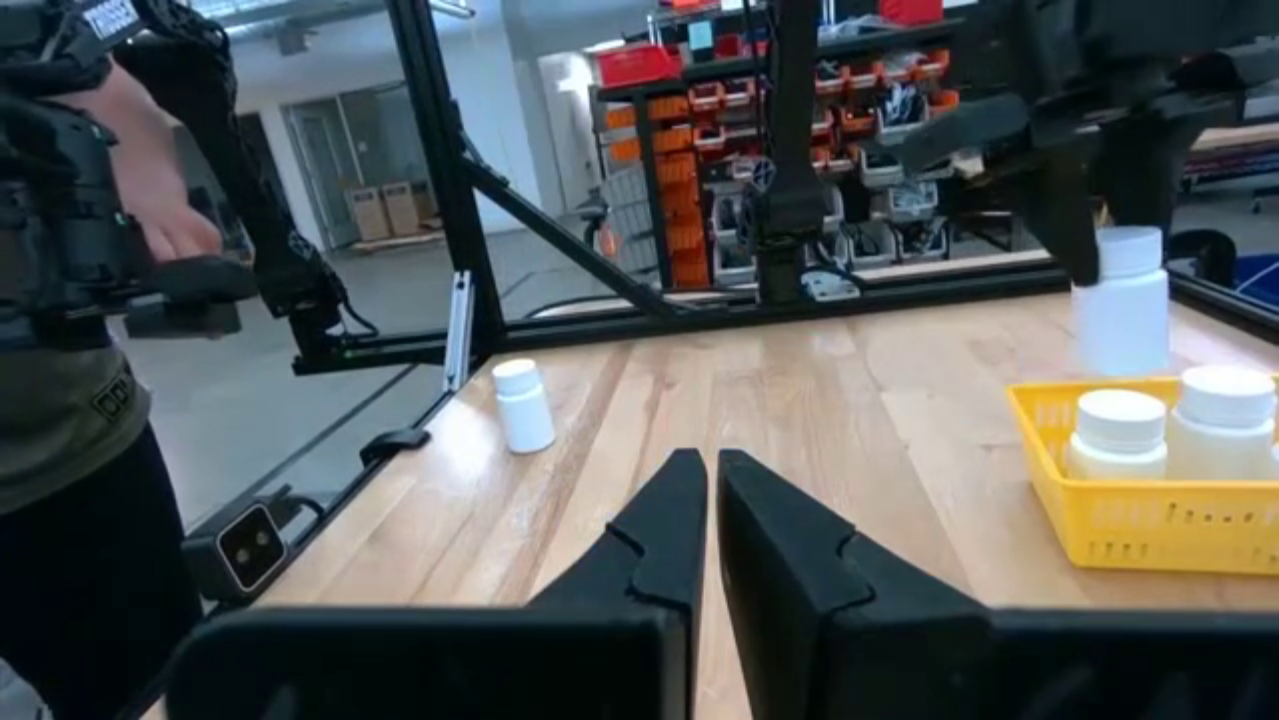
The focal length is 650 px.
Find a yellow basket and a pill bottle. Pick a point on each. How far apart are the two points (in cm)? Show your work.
Yellow basket: at (1196, 527), depth ≈ 29.3 cm
Pill bottle: at (1122, 307), depth ≈ 32.5 cm
Difference across the image ≈ 10.4 cm
Depth difference = 32.5 − 29.3 = 3.2 cm
Distance = √(difference across the image² + depth difference²) = √(10.4² + 3.2²) = 10.9 cm
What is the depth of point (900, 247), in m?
2.305
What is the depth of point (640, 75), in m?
2.448
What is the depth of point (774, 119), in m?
0.636
